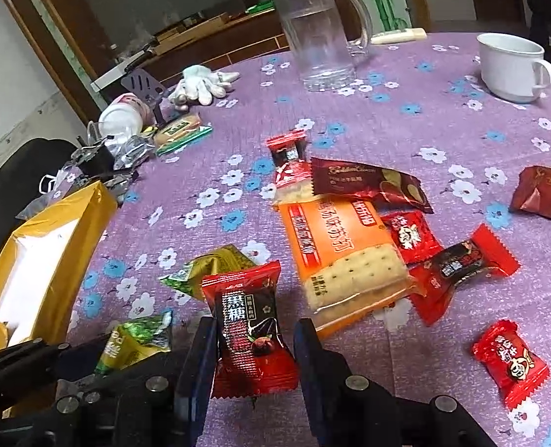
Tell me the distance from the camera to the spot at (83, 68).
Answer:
1268 mm
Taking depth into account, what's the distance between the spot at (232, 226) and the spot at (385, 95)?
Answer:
238 mm
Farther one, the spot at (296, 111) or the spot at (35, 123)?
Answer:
The spot at (35, 123)
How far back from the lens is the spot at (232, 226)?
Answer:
238 mm
